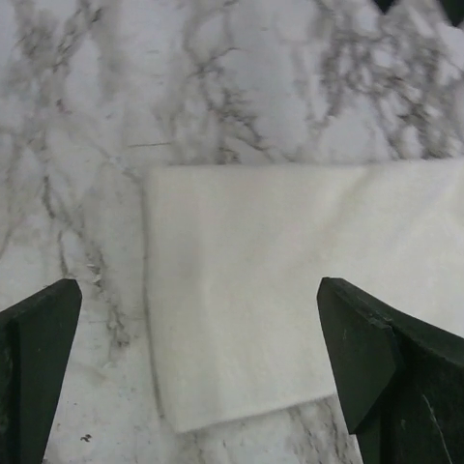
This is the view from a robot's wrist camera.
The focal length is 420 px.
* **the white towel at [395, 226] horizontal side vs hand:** right
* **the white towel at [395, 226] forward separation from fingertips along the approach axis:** 13.8 centimetres
